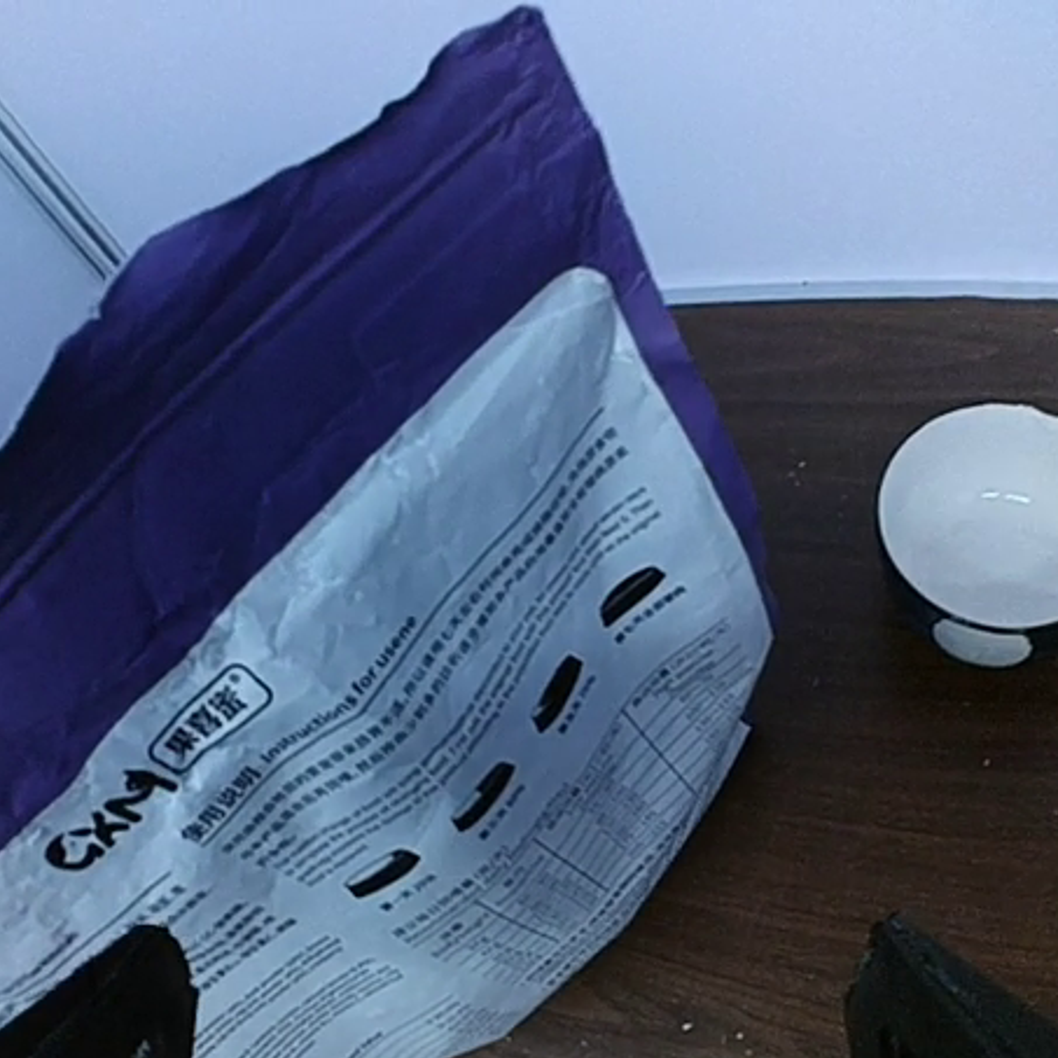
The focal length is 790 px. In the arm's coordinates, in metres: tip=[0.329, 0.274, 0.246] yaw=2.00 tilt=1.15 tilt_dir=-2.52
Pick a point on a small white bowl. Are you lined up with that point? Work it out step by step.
Small white bowl: at (1005, 512)
Spot straight below the gripper: (761, 1048)
Offset right in the image: about 0.155 m
Offset up in the image: about 0.193 m
Image right, in the arm's axes = (cos(yaw), sin(yaw)) = (cos(2.00), sin(2.00)) = (-0.416, 0.909)
Image up, in the arm's axes = (-sin(yaw), cos(yaw)) = (-0.909, -0.416)
Move = offset right * image right + offset up * image up = 0.155 * (-0.416, 0.909) + 0.193 * (-0.909, -0.416) = (-0.240, 0.061) m
Target = tip + move = (0.329, 0.274) + (-0.240, 0.061) = (0.089, 0.335) m
Length of the move = sqrt((-0.240)^2 + 0.061^2) = 0.248 m
Lined up (within 0.02 m)? 0.248 >= 0.02, so no
